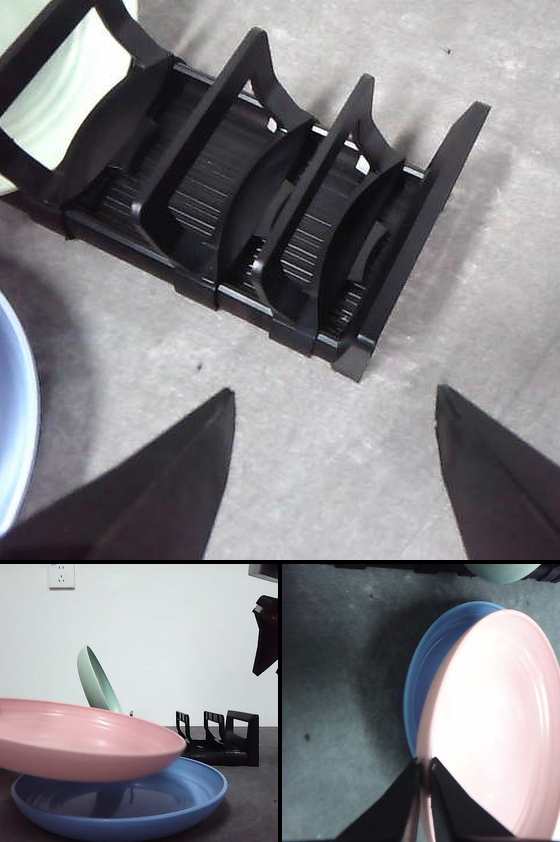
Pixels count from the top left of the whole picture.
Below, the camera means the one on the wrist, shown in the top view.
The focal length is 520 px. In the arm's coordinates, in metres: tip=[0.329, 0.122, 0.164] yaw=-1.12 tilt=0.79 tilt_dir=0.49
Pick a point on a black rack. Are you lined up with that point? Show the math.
Black rack: at (244, 197)
Going straight down, the gripper lands at: (342, 459)
Offset right in the image ≈ -0.048 m
Offset up in the image ≈ 0.117 m
Image right, in the arm's axes = (cos(yaw), sin(yaw)) = (cos(-1.12), sin(-1.12)) = (0.436, -0.900)
Image up, in the arm's axes = (-sin(yaw), cos(yaw)) = (0.900, 0.436)
Move = offset right × image right + offset up × image up = -0.048 × (0.436, -0.900) + 0.117 × (0.900, 0.436) = (0.084, 0.094) m
Goal = tip + move = (0.329, 0.122) + (0.084, 0.094) = (0.413, 0.216) m
Length of the move = √(0.084² + 0.094²) = 0.126 m
Lined up (within 0.02 m)? 0.126 ≥ 0.02, so no
